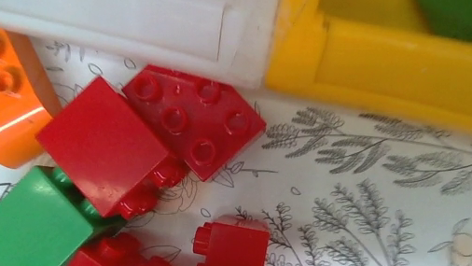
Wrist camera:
Which way should a virtual pan shift the view, right or left, so that the green brick at (x=23, y=245) drifts toward the centre?
A) left
B) right
=> A
Trimming a strip off just one side edge, which side, right or left, would you crop to cut out the red lego at (x=115, y=159) but keep the green brick at (x=23, y=245)?
A) right
B) left
=> A
